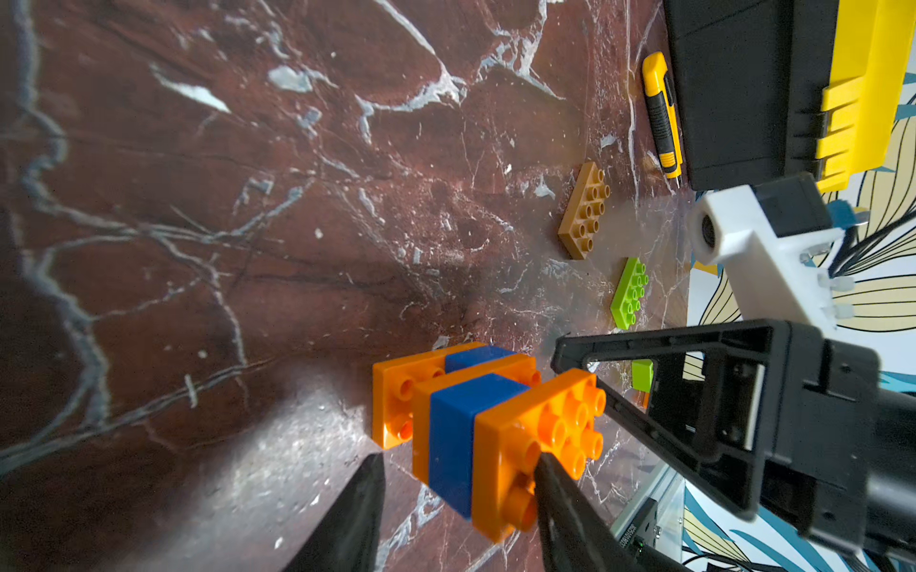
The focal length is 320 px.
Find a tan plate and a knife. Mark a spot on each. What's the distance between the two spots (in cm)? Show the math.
Tan plate: at (585, 210), depth: about 23.1 cm
Knife: at (662, 113), depth: about 33.7 cm
Difference across the image: about 17.3 cm
Depth difference = 33.7 - 23.1 = 10.6 cm
Distance = sqrt(difference across the image^2 + depth difference^2) = sqrt(17.3^2 + 10.6^2) = 20.3 cm
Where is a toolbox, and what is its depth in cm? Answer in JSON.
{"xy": [743, 89], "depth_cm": 36.5}
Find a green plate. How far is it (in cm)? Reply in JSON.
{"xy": [630, 292], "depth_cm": 30.9}
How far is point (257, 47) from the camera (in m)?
0.10
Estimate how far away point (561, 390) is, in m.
0.11
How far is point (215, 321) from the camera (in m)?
0.10
